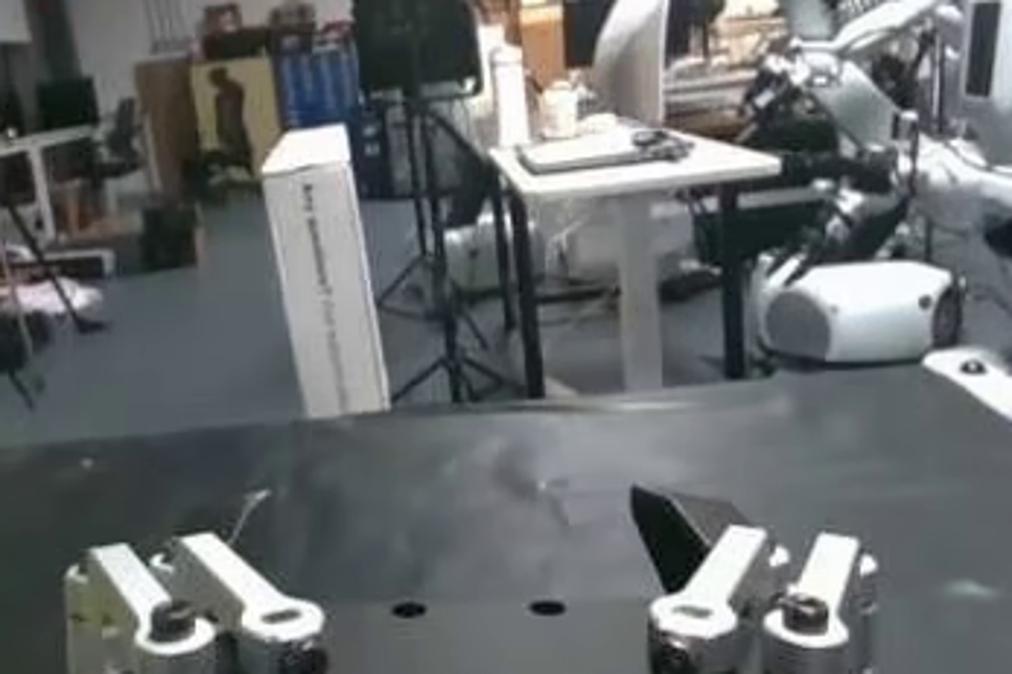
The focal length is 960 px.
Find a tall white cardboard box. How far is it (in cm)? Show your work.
Position in the image: (310, 199)
Edge pixels: (281, 280), (367, 265)
Apparent size = sqrt((367 - 281)**2 + (280 - 265)**2) = 87 px
Actual size ~ 11.4 cm
Depth = focal length * actual size / apparent size = 960 * 11.4 / 87 = 125.8 cm
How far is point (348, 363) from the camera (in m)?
1.280
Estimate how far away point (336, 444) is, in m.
0.573
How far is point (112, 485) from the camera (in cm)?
55.8
